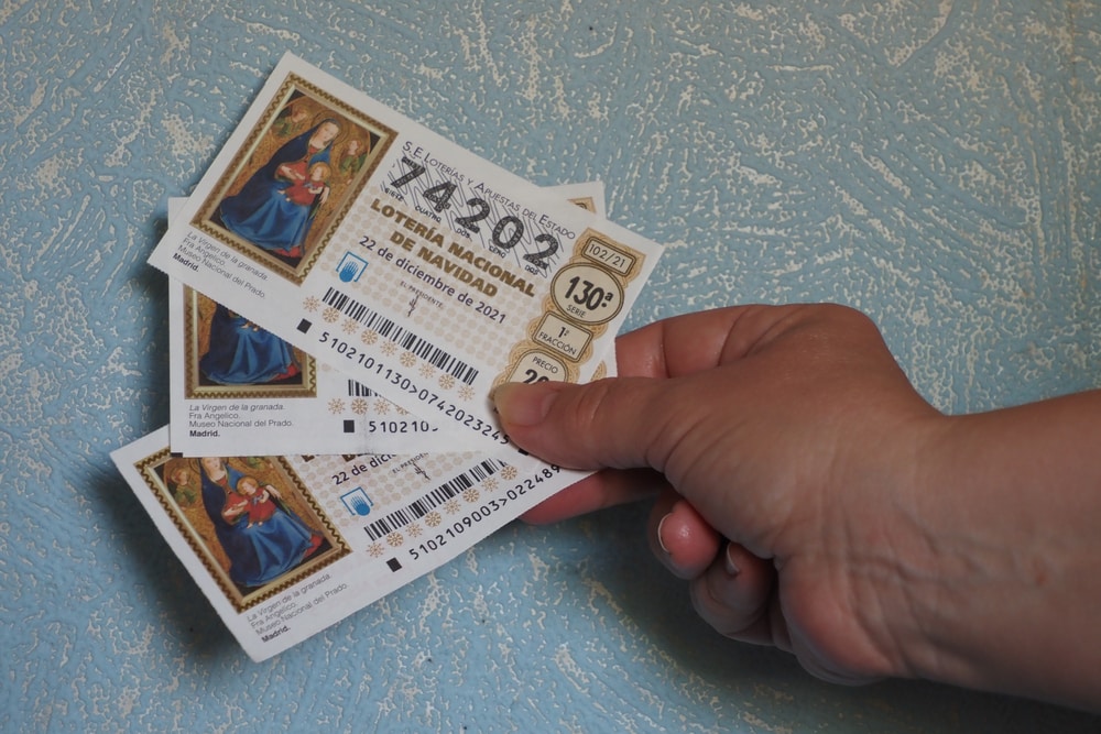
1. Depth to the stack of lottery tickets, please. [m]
0.377 m.
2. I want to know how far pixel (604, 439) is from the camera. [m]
0.360 m.
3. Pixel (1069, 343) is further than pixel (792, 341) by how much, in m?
0.059 m.
